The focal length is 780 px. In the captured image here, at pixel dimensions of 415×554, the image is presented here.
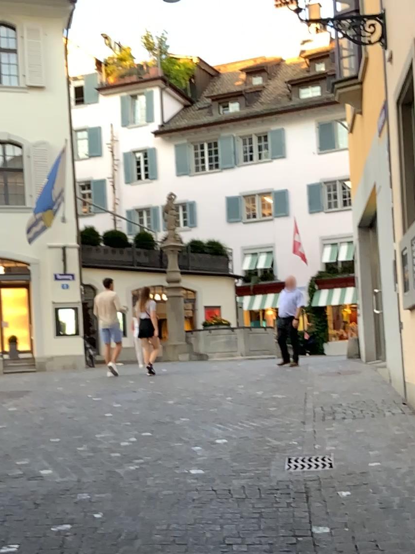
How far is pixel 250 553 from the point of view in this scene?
390 cm

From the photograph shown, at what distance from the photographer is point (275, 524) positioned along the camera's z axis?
14.3 feet

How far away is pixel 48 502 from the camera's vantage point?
192 inches

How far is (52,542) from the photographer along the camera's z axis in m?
4.12
